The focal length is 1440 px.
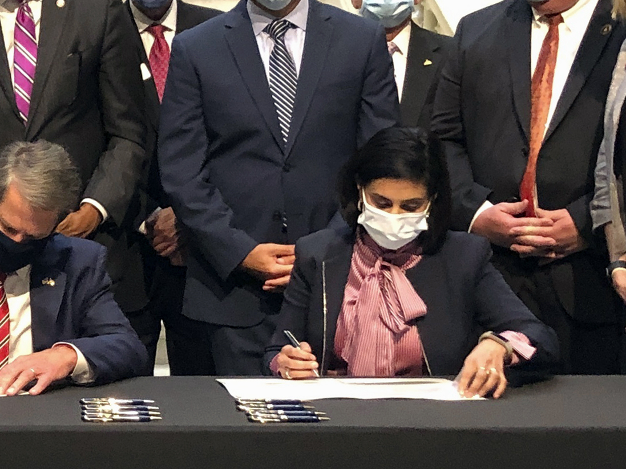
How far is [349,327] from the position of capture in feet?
10.7

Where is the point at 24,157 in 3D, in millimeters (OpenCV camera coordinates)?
(-629, -168, 3115)

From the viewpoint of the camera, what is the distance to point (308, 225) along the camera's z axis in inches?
147

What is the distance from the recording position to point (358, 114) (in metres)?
3.81

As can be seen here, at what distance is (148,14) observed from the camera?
14.6 ft

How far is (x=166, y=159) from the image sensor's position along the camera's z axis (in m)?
3.72

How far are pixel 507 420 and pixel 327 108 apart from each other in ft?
4.58

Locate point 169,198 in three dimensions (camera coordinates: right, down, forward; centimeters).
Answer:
(-37, -9, 374)

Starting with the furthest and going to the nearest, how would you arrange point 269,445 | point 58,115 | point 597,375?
point 58,115 > point 597,375 > point 269,445

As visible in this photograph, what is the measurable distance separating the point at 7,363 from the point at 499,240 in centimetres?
136

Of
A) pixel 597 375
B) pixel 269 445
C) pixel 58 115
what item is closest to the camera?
pixel 269 445

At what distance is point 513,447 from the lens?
2457 millimetres

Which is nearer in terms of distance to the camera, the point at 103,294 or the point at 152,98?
the point at 103,294

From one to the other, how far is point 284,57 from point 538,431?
1.64 m

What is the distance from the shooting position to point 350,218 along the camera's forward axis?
3298 mm

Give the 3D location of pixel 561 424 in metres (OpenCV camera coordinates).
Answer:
(0.42, 0.32, 2.49)

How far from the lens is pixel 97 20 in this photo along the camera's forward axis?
13.0ft

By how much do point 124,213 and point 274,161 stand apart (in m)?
0.46

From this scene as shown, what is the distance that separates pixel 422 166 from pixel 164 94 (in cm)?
93

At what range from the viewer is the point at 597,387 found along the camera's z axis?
290cm

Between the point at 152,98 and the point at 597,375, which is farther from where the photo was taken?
the point at 152,98

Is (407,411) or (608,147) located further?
(608,147)

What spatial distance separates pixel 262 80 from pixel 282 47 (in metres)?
0.13
